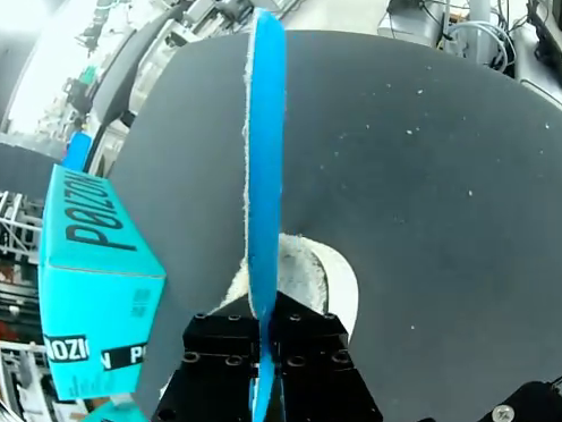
Query: From the camera, how far is the blue insole at column 265, row 157? Report lengths in centimeters.
Result: Roughly 7.5 centimeters from the viewpoint.
Query: I need to know which is nearer the camera, pixel column 202, row 92 or the black table at column 440, row 179.
Result: I'd say the black table at column 440, row 179.
Query: closest to cam between pixel column 145, row 175 and pixel column 396, row 312?
Result: Pixel column 396, row 312 is the nearer one.
